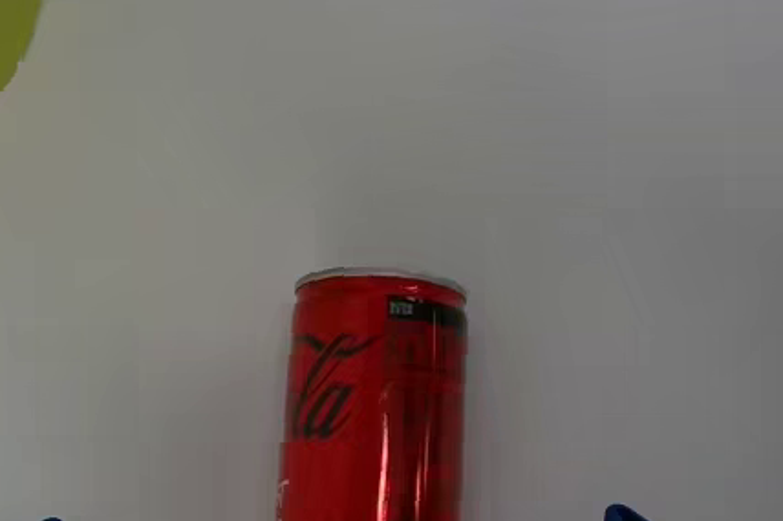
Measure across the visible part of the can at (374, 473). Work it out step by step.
Physical size ~ 5.1 cm
Edge pixels: (279, 469), (462, 477)
Size in the image = sqrt((462 - 279)**2 + (477 - 469)**2) = 183 px
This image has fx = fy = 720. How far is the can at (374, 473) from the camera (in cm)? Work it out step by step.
Distance from the camera = focal length * physical size / size in the image = 720 * 5.1 / 183 = 20.1 cm
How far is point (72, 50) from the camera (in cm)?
28.6
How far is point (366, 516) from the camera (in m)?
0.19
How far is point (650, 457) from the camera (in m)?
0.22
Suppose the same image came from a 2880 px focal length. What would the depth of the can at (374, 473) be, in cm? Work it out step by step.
Distance from the camera = focal length * physical size / size in the image = 2880 * 5.1 / 183 = 80.3 cm
